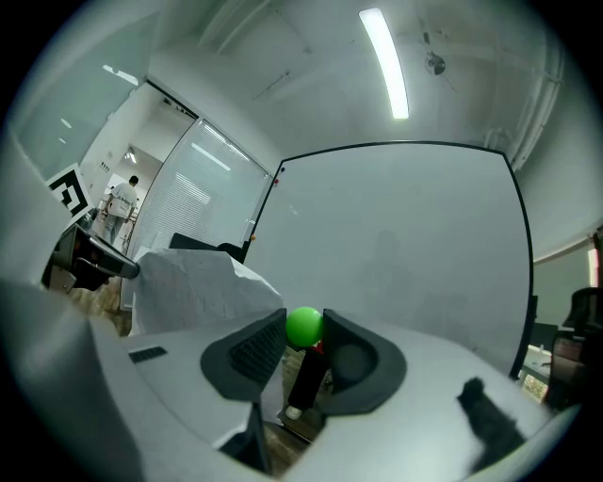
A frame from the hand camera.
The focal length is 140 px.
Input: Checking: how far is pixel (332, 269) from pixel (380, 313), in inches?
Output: 8.0 inches
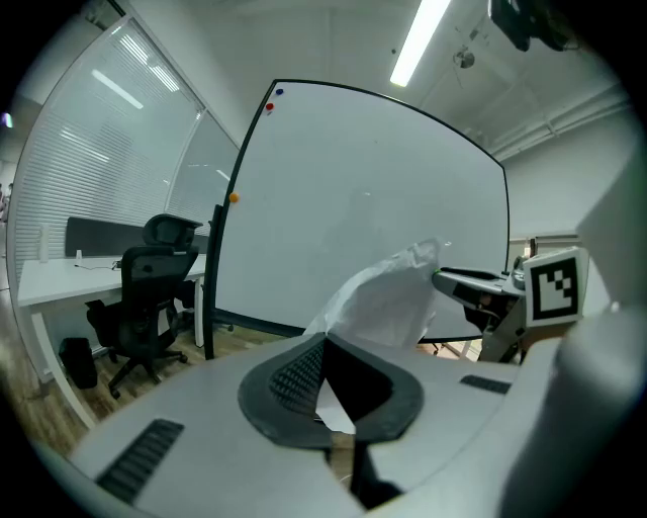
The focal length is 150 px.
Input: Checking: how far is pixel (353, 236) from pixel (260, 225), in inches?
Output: 10.4 inches
